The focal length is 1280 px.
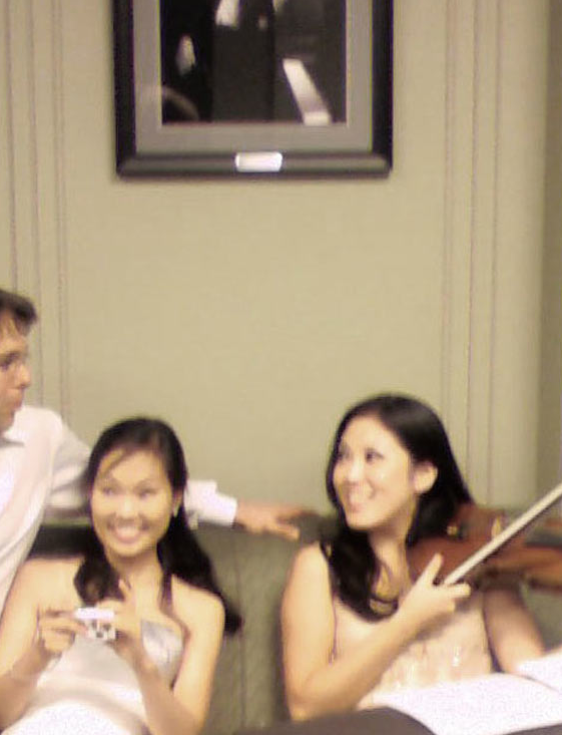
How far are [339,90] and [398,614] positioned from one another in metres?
1.18

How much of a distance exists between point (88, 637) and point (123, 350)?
768 mm

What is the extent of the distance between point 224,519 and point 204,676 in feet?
1.25

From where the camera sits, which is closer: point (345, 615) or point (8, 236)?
point (345, 615)

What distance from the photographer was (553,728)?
64.2 inches

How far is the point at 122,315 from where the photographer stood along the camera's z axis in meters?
2.64

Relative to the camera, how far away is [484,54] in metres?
2.66

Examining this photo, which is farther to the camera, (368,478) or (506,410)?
(506,410)

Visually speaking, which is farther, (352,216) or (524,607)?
(352,216)

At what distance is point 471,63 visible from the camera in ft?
8.75

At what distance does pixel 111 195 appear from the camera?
2.62 metres

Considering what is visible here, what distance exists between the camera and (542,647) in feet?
6.87

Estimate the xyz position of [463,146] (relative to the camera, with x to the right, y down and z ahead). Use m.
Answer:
(0.38, -0.45, 2.68)

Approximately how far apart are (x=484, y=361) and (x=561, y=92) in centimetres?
56

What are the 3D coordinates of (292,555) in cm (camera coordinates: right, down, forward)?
(2, 34, 229)

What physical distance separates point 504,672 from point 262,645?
0.44 m

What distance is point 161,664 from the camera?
199 centimetres

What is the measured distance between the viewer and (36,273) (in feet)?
8.59

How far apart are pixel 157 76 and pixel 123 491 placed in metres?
0.96

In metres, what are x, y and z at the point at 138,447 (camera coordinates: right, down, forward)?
(-0.23, 0.13, 2.05)

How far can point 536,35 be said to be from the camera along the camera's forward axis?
267 centimetres
